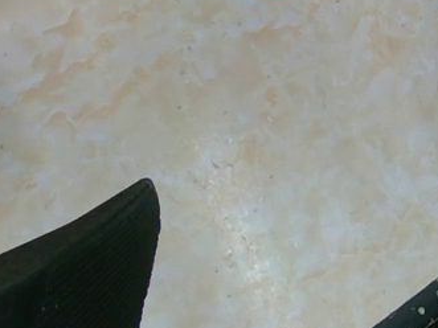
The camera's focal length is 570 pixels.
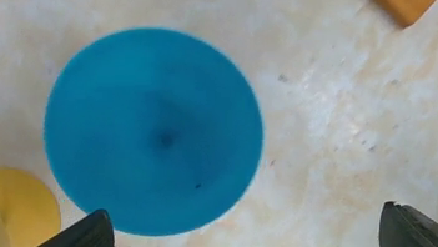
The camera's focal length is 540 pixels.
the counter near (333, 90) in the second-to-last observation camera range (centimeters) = 47.1
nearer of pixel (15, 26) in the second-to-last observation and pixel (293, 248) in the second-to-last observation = pixel (15, 26) in the second-to-last observation
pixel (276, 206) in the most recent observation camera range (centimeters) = 37.9
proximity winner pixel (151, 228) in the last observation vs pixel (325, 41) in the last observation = pixel (151, 228) in the last observation
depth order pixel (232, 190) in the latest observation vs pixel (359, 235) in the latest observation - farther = pixel (359, 235) in the latest observation
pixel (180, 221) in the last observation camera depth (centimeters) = 21.6
